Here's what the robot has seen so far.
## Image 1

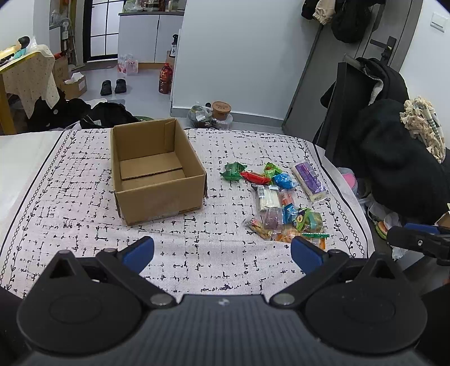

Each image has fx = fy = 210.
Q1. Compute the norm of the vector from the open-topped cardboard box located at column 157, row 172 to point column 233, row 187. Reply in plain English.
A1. As the crow flies, the open-topped cardboard box located at column 157, row 172 to point column 233, row 187 is 17.5cm.

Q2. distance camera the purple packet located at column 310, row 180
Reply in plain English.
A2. In this image, the depth of the purple packet located at column 310, row 180 is roughly 49.0cm.

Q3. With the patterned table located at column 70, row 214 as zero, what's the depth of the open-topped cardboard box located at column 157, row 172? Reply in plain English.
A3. The depth gap between the patterned table located at column 70, row 214 and the farther open-topped cardboard box located at column 157, row 172 is 12.2cm.

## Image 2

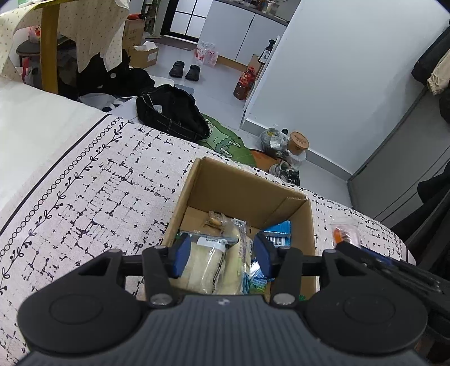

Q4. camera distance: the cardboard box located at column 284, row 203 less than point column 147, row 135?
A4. yes

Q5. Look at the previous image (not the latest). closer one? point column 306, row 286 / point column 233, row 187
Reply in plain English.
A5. In the depth comparison of point column 306, row 286 and point column 233, row 187, the closer one is point column 306, row 286.

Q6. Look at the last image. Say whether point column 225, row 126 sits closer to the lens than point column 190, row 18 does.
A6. yes

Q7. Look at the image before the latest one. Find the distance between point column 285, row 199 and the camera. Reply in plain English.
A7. The camera depth at point column 285, row 199 is 45.2cm.

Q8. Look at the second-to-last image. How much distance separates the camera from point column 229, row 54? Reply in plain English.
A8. Point column 229, row 54 appears at a camera distance of 121.8cm.

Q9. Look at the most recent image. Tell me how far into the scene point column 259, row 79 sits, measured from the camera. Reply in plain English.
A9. Point column 259, row 79 has a depth from the camera of 117.7cm.

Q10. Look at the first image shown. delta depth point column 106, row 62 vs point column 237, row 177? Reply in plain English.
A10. From the viewpoint, point column 106, row 62 is farther than point column 237, row 177 by approximately 177.1cm.

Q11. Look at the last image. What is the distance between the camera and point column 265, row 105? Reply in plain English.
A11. The distance between the lens and point column 265, row 105 is 122.0cm.

